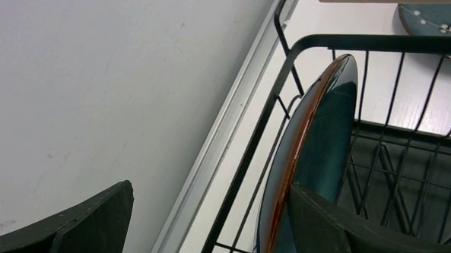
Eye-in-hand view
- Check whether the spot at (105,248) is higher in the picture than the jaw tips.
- No.
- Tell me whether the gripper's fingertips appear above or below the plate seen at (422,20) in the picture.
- In the picture, the gripper's fingertips are below the plate seen at (422,20).
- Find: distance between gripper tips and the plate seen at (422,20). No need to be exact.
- Looks like 43 cm.
